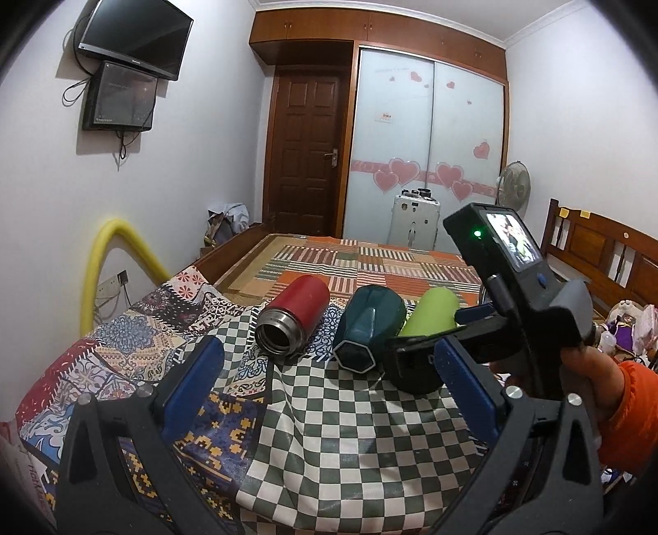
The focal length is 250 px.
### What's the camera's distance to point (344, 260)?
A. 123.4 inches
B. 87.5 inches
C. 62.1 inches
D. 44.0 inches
D.

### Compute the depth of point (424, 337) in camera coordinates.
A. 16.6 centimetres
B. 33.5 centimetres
A.

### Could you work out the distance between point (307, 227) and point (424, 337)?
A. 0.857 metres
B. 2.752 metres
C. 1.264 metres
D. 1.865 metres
B.

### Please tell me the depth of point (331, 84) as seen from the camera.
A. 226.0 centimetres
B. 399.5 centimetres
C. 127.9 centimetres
A.

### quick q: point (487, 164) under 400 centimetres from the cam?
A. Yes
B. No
A.

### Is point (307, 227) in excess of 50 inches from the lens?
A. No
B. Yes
B.

